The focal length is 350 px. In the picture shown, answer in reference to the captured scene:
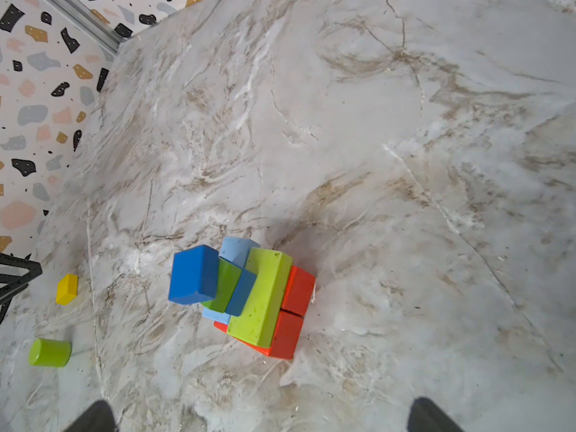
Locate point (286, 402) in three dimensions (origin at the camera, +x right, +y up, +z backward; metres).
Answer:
(-0.002, -0.124, -0.244)

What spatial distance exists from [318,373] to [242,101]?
289 mm

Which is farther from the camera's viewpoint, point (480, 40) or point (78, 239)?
point (78, 239)

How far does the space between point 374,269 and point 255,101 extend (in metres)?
0.233

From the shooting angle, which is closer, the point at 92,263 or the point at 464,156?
the point at 464,156

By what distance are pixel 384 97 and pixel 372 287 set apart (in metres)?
0.148

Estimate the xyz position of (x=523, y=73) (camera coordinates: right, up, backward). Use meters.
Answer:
(0.151, 0.086, -0.237)

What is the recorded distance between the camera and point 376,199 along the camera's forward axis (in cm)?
26.2

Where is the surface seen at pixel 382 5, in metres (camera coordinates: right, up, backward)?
(0.086, 0.183, -0.330)

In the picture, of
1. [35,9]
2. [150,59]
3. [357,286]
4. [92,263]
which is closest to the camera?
[357,286]

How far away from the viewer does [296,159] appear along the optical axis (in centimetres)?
32.2

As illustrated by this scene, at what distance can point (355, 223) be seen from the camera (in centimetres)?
26.4

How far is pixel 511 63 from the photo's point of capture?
0.799 ft

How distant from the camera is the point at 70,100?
0.722 meters

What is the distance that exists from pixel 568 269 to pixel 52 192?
32.87 inches

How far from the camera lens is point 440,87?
0.876 ft

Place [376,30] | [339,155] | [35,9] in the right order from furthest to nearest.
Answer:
[35,9], [376,30], [339,155]

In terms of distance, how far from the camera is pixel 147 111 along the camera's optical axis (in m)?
0.542

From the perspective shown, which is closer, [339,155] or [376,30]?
[339,155]

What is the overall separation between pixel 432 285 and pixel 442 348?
0.113 ft

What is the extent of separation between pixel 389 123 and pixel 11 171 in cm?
73.1

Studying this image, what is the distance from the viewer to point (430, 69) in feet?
0.907

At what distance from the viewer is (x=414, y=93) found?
0.277 m
